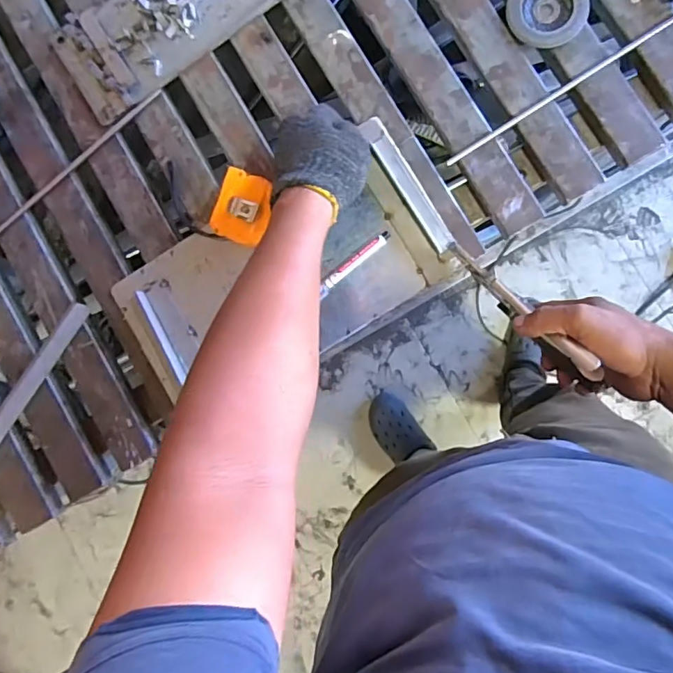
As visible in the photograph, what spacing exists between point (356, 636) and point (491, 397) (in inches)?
44.12

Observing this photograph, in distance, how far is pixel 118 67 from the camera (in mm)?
610

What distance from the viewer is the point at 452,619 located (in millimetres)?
301

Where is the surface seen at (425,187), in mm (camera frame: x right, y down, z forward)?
(103, -172, 572)

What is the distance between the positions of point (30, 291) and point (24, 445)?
0.190 m

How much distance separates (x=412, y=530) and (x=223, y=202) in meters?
0.390

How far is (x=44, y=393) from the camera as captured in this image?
2.184ft

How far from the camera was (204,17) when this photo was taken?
23.43 inches

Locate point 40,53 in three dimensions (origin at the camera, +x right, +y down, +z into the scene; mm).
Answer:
(-361, -349, 631)

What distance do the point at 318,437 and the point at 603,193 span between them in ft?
3.362

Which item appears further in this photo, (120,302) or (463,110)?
(120,302)

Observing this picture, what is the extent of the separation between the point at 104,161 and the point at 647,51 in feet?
2.091

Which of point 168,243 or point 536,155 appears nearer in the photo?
point 536,155

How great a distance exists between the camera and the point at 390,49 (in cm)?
56.7

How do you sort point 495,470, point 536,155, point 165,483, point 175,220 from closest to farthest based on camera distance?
point 165,483 < point 495,470 < point 536,155 < point 175,220

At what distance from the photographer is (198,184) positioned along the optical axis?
24.16 inches

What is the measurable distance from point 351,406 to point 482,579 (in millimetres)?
1158

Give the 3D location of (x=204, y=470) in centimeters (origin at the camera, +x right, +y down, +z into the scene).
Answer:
(-7.9, 8.0, 32.8)

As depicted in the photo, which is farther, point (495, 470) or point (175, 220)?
point (175, 220)

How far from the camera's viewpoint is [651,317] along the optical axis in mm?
1308

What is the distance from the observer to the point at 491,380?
139.2 cm

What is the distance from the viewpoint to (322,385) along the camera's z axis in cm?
147.5

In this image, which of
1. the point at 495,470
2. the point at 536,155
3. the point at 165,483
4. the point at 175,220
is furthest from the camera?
the point at 175,220
